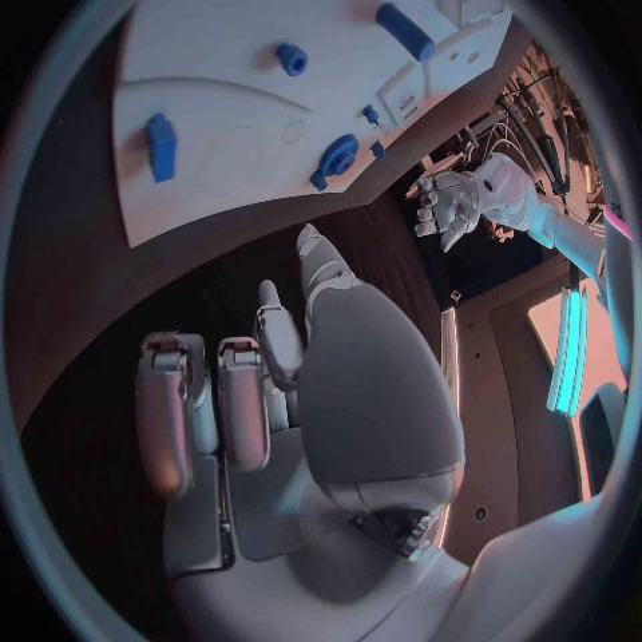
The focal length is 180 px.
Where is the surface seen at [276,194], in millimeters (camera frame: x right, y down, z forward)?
(-52, -132, 211)

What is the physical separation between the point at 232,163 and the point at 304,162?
9.9 centimetres

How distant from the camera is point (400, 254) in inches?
65.85

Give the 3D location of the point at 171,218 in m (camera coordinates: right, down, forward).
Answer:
(-0.124, -0.070, 0.117)

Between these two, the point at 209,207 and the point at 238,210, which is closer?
the point at 209,207

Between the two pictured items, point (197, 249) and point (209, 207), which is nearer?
point (209, 207)

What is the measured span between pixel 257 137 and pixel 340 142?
0.12 meters

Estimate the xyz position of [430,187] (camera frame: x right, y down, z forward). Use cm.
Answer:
(19.6, -18.3, 24.2)

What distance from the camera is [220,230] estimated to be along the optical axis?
0.20m

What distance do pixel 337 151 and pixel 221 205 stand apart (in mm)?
146

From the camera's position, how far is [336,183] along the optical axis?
309mm

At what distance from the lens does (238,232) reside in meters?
0.24

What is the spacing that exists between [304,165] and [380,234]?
1372 millimetres

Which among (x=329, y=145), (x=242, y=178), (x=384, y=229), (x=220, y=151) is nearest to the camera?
(x=220, y=151)

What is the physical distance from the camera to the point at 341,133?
170mm

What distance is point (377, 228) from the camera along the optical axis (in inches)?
54.26

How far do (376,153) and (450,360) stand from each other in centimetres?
232.5

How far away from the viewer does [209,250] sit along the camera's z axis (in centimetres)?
21.8

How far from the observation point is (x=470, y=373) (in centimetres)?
153.5

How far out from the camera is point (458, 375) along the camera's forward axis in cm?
162.9

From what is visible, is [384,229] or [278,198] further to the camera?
[384,229]

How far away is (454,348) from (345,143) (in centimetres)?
256.2

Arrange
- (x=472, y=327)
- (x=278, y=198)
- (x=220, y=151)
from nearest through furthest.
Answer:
(x=220, y=151) < (x=278, y=198) < (x=472, y=327)
